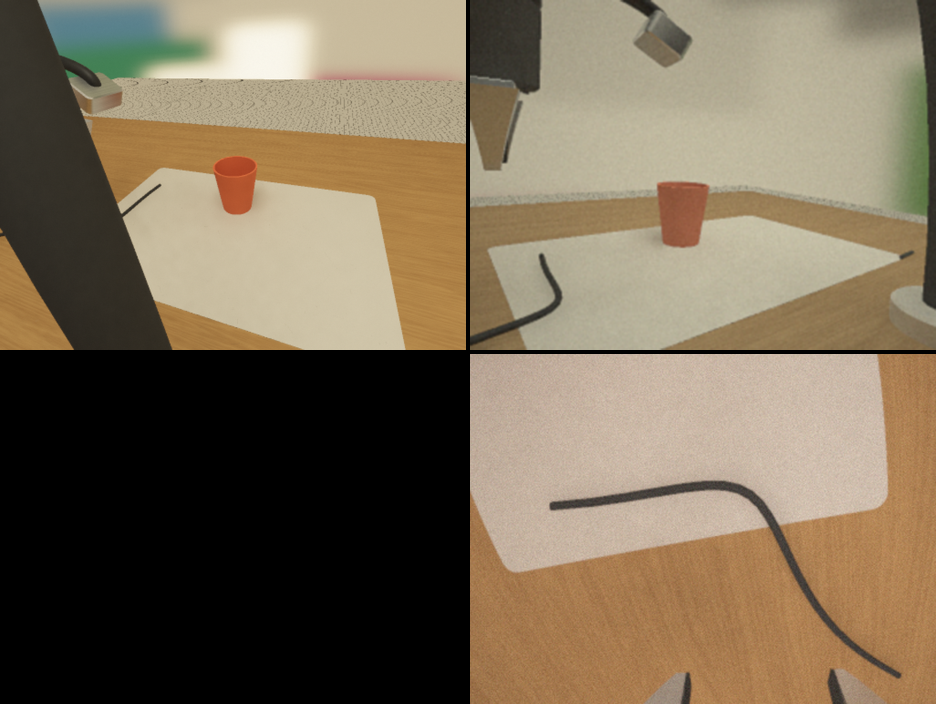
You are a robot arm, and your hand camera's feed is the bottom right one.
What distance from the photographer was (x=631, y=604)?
0.294 meters

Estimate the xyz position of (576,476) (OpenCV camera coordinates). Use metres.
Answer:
(-0.091, -0.038, 0.247)

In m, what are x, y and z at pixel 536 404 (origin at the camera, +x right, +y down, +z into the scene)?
(-0.117, -0.087, 0.226)

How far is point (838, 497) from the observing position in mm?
236

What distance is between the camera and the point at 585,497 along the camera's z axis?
0.254 m

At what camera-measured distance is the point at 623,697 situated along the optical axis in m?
0.354

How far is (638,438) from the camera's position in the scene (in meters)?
0.232

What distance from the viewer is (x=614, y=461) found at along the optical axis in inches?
9.46

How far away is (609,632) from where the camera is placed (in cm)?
31.1

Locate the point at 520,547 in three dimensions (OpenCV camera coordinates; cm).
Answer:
(-15.3, 1.4, 27.9)

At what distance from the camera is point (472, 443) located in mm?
242

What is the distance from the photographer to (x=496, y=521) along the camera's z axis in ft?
0.887

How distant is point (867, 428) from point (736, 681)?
253 millimetres
